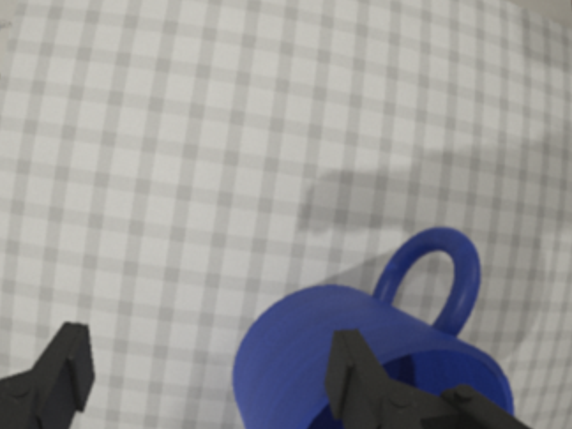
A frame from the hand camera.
[request] Pick the nearer of the surface at (43, 20) and the mug located at (295, 389).
[reply] The mug located at (295, 389)
[request] Measure the mug located at (295, 389) to the surface at (15, 129), straight line. Roughly is fine. Write numbers in words.
[reply] One hundred fifty-eight millimetres
[request] Is the surface at (195, 362) nearer the camera than the surface at (530, 237) is?
[reply] Yep
[request] Which of these two is further from the camera: the surface at (528, 30), the surface at (161, 325)?
[reply] The surface at (528, 30)
[request] distance the surface at (161, 325) and the surface at (530, 237)
Roughly is fine. Write numbers in words.
[reply] Two hundred seven millimetres
[request] How far does the camera sit from the surface at (15, 129)? Roughly is fine. Write numbers in words.
[reply] One hundred eighty millimetres
[request] What's the distance from my viewpoint to the surface at (306, 242)? Roughly is fine. Write numbers in words.
[reply] Two hundred fifteen millimetres
